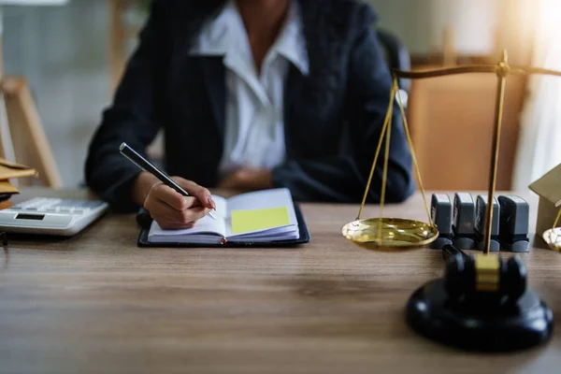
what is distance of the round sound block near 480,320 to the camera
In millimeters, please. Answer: Its depth is about 818 mm.
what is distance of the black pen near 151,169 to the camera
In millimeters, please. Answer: Its depth is about 1064 mm.
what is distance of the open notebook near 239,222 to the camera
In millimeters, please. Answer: Its depth is about 1105 mm.
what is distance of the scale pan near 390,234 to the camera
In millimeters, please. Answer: Its depth is about 986 mm.
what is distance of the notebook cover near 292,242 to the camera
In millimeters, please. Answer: Its depth is about 1049 mm.
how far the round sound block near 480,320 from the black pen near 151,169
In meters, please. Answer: Estimated: 0.425 m.
